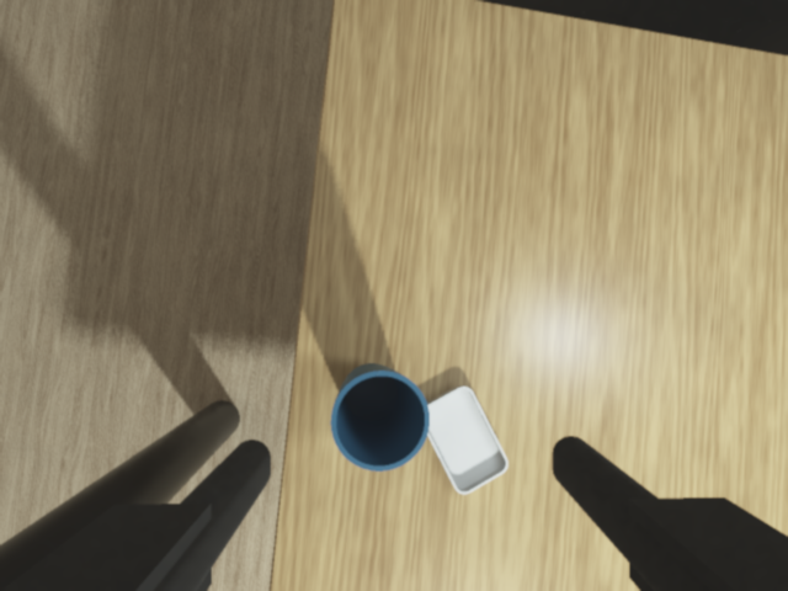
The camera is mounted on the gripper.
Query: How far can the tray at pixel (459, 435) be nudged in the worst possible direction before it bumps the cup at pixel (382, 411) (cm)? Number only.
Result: 1.8
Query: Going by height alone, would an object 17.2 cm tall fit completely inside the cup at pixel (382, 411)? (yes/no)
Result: No
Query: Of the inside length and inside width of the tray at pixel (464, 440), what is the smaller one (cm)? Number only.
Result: 4.9
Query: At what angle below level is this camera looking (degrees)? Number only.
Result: 83
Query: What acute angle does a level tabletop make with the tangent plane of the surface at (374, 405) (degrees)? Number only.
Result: 0
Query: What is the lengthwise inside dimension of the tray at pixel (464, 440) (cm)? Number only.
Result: 8.1
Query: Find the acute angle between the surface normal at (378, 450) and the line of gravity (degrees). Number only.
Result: 87
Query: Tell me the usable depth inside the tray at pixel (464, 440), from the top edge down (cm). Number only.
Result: 0.8
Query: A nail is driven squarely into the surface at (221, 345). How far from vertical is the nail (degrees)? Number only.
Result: 0
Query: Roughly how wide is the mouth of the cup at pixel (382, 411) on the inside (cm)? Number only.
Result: 5.8
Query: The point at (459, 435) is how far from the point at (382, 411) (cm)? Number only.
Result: 7.3
